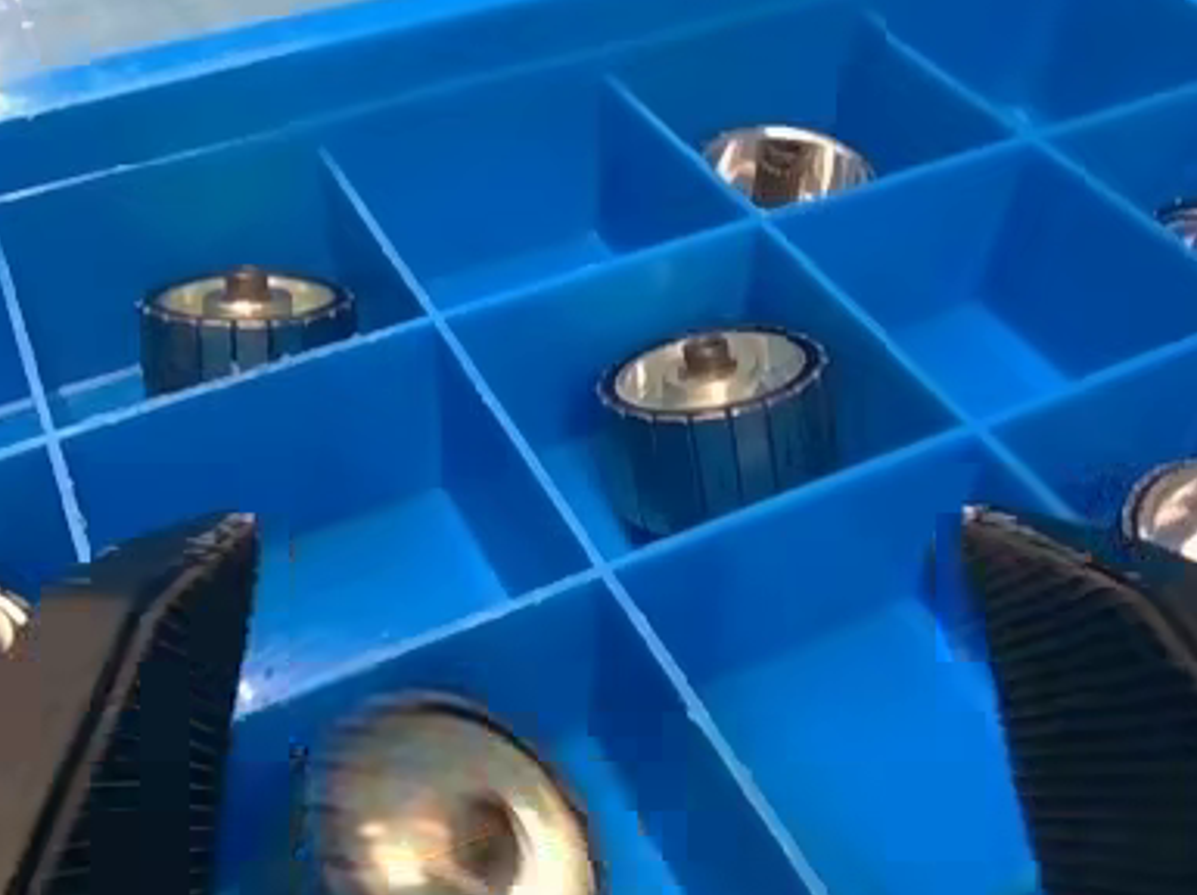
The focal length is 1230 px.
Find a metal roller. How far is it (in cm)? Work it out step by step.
Pixel: (719, 414)
Edge pixels: (607, 461), (825, 376)
Apparent span = √((825 − 607)² + (461 − 376)²) = 234 px
True span ≈ 3.6 cm
Distance = focal length × true span ÷ apparent span = 1230 × 3.6 ÷ 234 = 18.9 cm
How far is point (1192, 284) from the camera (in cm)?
19.9
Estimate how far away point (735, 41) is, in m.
0.242
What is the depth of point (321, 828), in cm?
13.4
